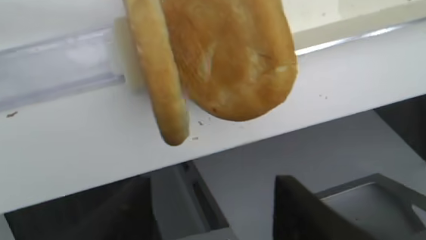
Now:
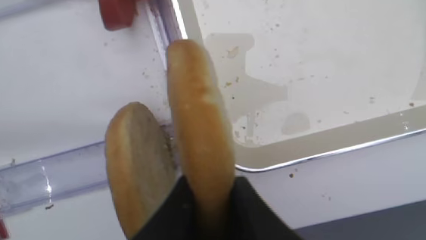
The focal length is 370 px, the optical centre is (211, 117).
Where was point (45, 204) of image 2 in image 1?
[7, 111]
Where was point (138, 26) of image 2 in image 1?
out of view
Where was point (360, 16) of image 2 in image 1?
out of view
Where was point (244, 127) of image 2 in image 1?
hidden
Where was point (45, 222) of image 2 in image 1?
[8, 132]
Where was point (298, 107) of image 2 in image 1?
out of view
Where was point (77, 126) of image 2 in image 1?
[50, 12]
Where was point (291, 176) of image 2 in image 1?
hidden
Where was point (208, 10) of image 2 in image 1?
out of view
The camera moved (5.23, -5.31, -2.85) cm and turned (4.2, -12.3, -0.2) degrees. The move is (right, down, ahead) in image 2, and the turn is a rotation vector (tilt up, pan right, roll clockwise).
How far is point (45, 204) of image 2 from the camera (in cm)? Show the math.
Match in image 1: (7, 111)
Lens distortion: small
With the camera's turn undone = (7, 111) rotated by (-4.2, 12.3, 0.2) degrees = (101, 137)
Disparity in y = 137 − 204 = -67 px
Pixels from centre = 137 − 117 = 20 px
Depth = (focal length × move down − pixels from centre × move ahead) ÷ disparity = (370 × (-5.31) − 20 × (-2.85)) ÷ (-67) = (-1964.7 − (-57)) ÷ (-67) = -1907.7 ÷ (-67) = 28.5 cm
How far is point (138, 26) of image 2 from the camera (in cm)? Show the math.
Match in image 1: out of view, so can't triangulate
Depth ≈ 25.8 cm
